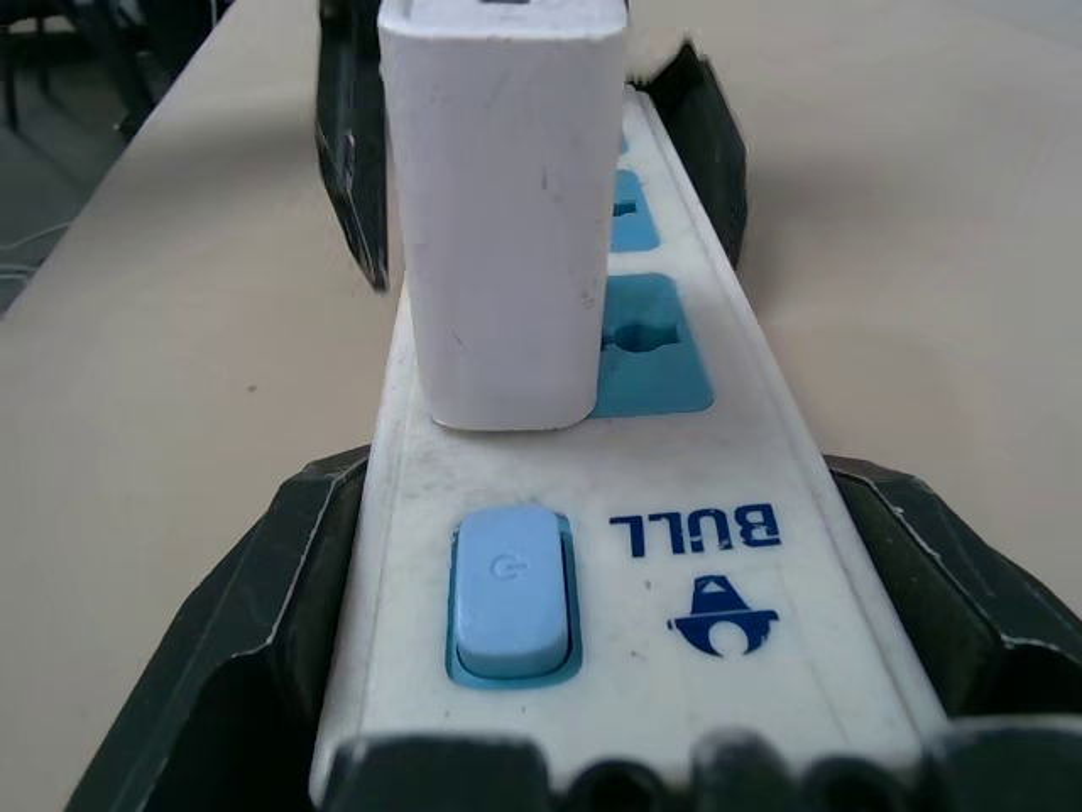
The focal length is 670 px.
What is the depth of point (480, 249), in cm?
7.0
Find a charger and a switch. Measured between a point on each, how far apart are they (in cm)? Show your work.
Charger: at (499, 222), depth ≈ 6.8 cm
Switch: at (511, 592), depth ≈ 6.7 cm
Difference across the image ≈ 3.8 cm
Depth difference = 6.8 − 6.7 = 0.1 cm
Total distance = √(difference across the image² + depth difference²) = √(3.8² + 0.1²) = 3.8 cm
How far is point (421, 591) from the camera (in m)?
0.069
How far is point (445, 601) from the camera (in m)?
0.068
